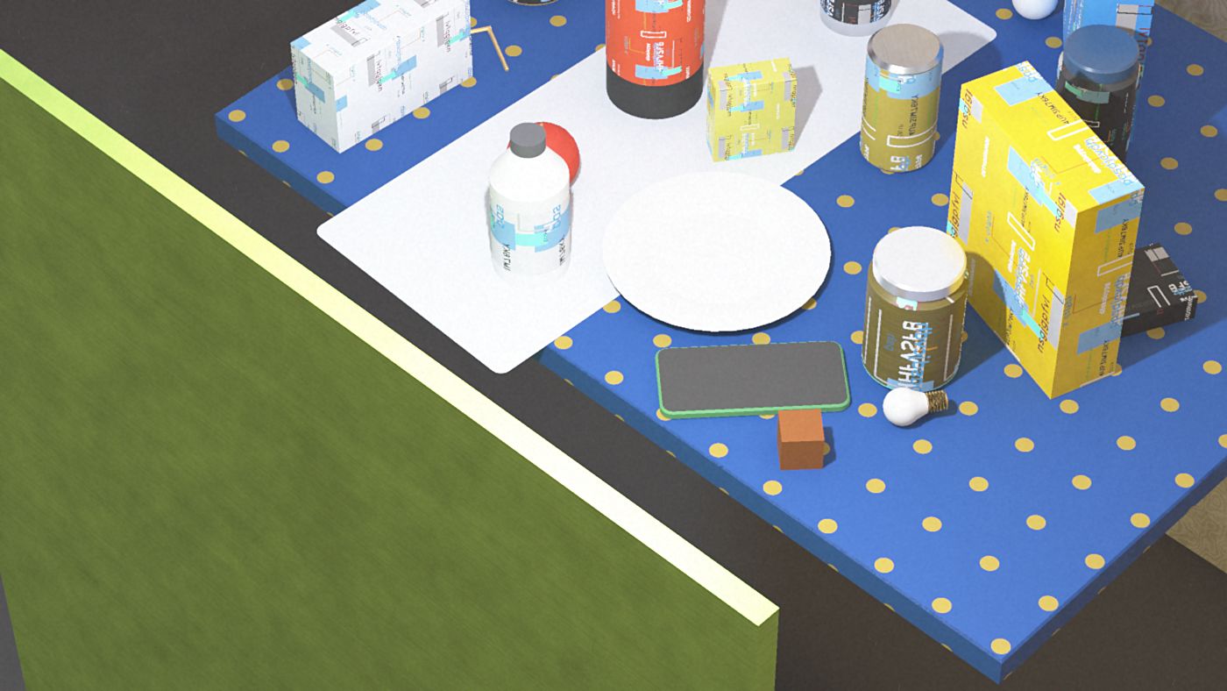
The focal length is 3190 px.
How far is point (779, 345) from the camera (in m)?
2.653
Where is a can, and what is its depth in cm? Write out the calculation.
Position in the image: (901, 97)
Edges: (893, 171), (907, 23)
Span in pixels = √((907 − 893)² + (171 − 23)²) = 149 px
True span ≈ 13.2 cm
Depth = focal length × true span / span in pixels = 3190 × 13.2 / 149 = 282.6 cm
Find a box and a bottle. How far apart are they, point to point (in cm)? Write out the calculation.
Box: pixel (379, 65), depth ≈ 279.7 cm
Bottle: pixel (529, 210), depth ≈ 264.5 cm
Offset in the image plane ≈ 19.1 cm
Depth offset = 279.7 − 264.5 = 15.2 cm
Distance = √(offset in the image plane² + depth offset²) = √(19.1² + 15.2²) = 24.4 cm
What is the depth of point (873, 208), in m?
2.779
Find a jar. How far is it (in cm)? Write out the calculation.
Position in the image: (915, 309)
Edges: (908, 387), (922, 227)
Span in pixels = √((922 − 908)² + (387 − 227)²) = 161 px
True span ≈ 13.3 cm
Depth = focal length × true span / span in pixels = 3190 × 13.3 / 161 = 263.5 cm
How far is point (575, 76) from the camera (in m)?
2.899
